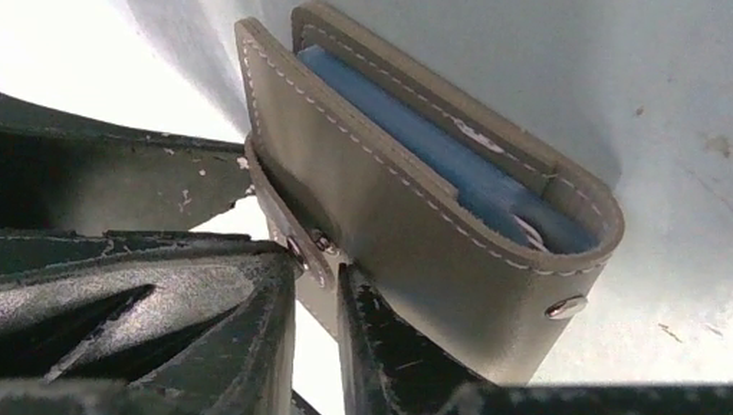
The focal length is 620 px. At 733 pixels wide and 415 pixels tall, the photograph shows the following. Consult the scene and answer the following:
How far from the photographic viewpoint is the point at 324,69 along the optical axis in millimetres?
116

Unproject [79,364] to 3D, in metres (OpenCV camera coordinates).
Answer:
(-0.068, 0.037, 0.141)

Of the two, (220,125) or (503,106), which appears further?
(220,125)

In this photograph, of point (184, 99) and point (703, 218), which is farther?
point (184, 99)

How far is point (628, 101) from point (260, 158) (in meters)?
0.09

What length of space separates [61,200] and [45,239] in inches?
1.66

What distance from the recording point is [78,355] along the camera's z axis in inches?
5.49

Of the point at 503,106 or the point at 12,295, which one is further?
the point at 12,295

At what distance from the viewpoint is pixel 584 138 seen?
0.295 ft

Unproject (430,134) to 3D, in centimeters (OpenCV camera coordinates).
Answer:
(1.0, -1.2, 10.5)

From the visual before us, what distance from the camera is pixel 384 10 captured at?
4.09 inches

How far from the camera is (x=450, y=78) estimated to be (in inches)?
4.03

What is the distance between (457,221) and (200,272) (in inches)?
2.61

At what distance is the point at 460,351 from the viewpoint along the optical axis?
0.12 meters

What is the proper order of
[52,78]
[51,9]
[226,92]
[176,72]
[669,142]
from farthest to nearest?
[52,78]
[51,9]
[176,72]
[226,92]
[669,142]

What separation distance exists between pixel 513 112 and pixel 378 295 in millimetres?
45

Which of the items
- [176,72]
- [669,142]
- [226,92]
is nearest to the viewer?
[669,142]

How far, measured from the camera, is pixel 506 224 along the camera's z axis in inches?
3.84

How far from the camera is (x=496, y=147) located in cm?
9.8

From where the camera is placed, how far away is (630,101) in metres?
0.08

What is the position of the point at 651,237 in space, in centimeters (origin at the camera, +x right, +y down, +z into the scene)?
(4.1, 0.4, 9.2)

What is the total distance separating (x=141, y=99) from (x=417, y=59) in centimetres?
16.7
